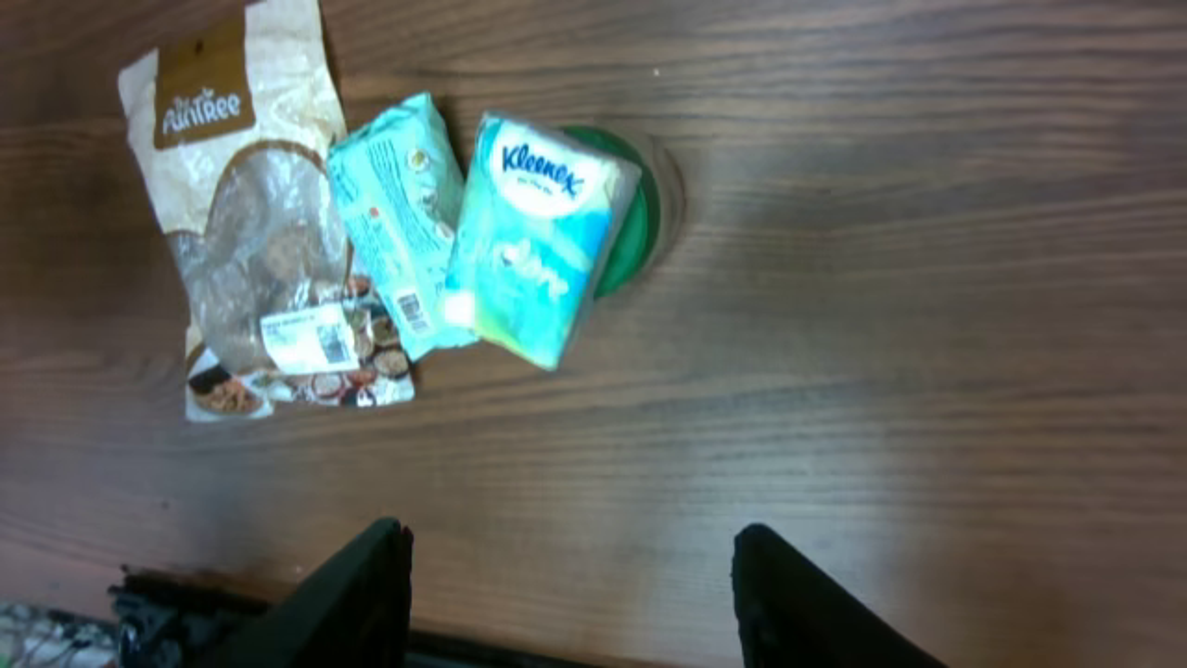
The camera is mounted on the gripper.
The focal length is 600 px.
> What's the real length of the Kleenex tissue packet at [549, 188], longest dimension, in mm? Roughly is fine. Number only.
73
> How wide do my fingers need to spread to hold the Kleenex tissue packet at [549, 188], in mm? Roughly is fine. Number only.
49
